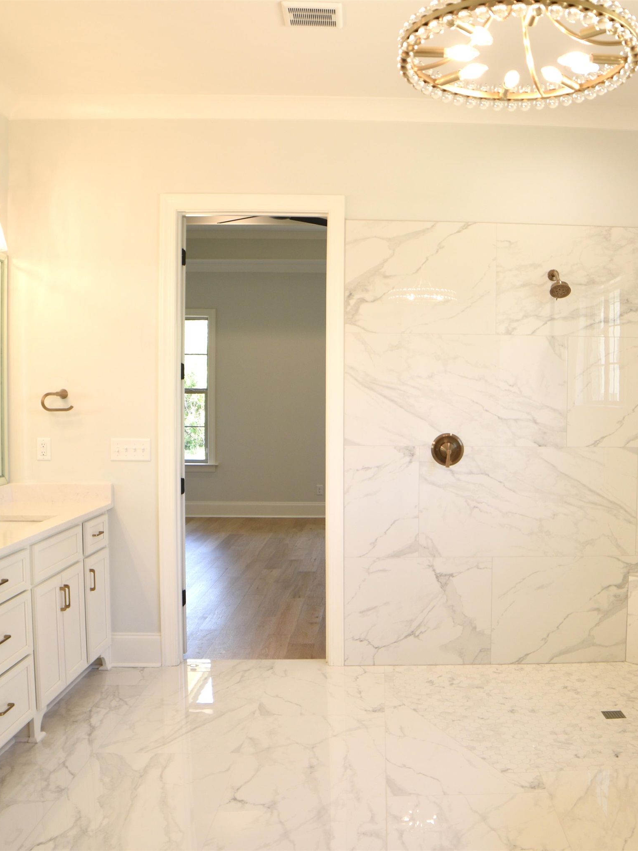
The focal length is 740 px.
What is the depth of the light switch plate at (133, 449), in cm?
390.7
